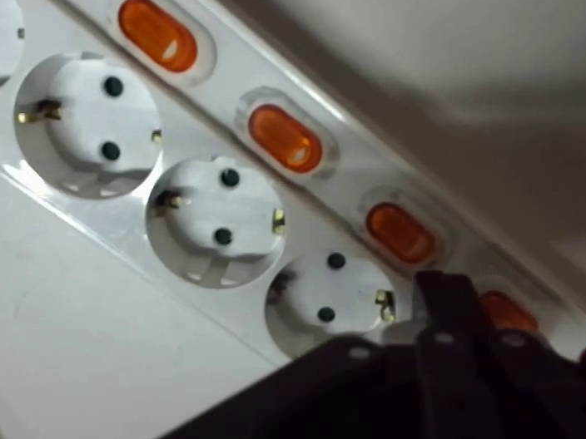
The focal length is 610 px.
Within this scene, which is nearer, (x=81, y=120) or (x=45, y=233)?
(x=81, y=120)

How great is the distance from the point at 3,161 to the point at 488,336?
5.25 inches

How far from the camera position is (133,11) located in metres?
0.160

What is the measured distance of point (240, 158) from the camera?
167 mm

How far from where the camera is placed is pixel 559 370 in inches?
4.37

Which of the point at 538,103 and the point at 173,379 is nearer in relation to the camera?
the point at 538,103

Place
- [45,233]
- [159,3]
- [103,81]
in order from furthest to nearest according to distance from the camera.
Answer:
[45,233]
[103,81]
[159,3]

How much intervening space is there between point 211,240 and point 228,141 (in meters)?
0.038

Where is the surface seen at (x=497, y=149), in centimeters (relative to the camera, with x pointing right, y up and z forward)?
(6.8, 2.3, 19.9)

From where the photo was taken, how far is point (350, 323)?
196mm

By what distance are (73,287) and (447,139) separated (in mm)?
142

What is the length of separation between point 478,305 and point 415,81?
8.3 cm

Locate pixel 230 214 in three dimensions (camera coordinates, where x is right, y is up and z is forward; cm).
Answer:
(-1.9, 0.2, 19.0)

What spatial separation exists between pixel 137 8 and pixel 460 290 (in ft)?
0.355

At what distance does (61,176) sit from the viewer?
0.584 feet

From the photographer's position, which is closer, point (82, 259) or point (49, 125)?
point (49, 125)

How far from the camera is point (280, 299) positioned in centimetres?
18.8

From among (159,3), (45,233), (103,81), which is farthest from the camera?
(45,233)

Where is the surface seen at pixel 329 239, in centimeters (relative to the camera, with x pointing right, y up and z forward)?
(1.0, -0.6, 17.3)

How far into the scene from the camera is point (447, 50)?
0.191 m

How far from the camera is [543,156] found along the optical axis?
0.651 ft

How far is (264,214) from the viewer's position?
0.188m

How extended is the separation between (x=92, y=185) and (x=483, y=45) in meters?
0.126
